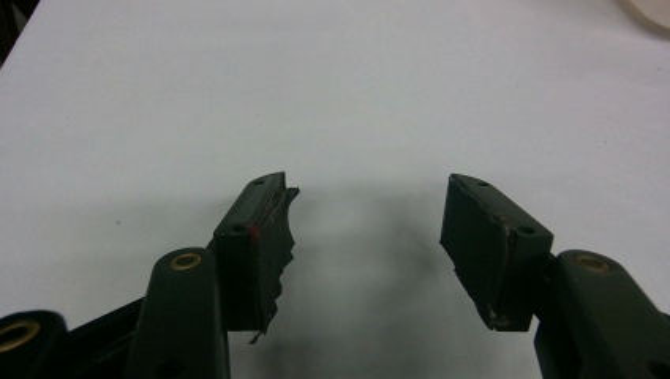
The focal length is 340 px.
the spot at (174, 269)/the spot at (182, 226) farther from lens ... The spot at (182, 226).
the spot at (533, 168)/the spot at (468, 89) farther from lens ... The spot at (468, 89).
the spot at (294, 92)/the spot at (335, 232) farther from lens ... The spot at (294, 92).
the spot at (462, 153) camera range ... 13.6 centimeters.
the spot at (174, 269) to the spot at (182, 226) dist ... 5.8 centimeters.
